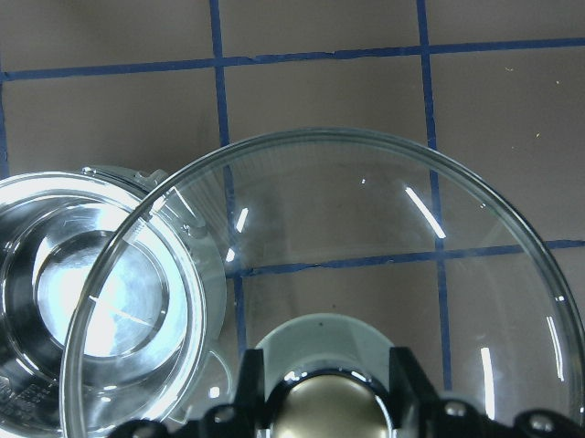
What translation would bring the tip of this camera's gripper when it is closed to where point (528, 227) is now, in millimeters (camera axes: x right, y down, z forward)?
(99, -55, 41)

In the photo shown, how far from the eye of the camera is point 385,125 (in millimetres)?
482

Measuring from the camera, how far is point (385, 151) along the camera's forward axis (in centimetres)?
22.5

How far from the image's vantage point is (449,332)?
0.49 metres

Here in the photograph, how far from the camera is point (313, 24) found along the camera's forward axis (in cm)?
47.4

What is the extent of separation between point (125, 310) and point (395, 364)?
0.35 metres

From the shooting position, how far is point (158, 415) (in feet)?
1.13

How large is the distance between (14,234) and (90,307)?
23.7 cm

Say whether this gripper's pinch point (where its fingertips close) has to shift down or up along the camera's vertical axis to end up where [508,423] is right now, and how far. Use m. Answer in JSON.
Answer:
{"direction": "down", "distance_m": 0.135}

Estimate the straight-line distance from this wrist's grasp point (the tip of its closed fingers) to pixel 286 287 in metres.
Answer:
0.32

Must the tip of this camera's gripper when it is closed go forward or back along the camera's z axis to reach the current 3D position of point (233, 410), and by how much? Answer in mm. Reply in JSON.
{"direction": "back", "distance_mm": 48}

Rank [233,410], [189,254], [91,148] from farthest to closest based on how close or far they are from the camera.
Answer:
1. [91,148]
2. [189,254]
3. [233,410]

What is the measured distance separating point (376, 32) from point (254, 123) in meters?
0.17

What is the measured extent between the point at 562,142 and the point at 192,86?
43.2 centimetres

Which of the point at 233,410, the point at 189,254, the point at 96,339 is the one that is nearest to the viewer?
the point at 233,410

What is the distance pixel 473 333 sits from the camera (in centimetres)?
49.2

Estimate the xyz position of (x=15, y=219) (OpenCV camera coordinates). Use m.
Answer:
(-0.251, 0.003, 0.374)

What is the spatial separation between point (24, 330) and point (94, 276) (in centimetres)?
27.6

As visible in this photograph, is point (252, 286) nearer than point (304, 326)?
No

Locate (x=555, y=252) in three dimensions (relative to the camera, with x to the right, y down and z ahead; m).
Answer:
(0.304, 0.043, 0.497)

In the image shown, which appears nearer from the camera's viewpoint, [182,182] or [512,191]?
[182,182]

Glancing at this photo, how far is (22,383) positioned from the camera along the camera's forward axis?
0.38m

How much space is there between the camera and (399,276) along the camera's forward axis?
486mm

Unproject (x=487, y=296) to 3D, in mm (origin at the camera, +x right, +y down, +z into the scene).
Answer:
(221, 93, 492)

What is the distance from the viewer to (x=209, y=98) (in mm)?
470

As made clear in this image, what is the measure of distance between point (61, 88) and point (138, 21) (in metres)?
0.11
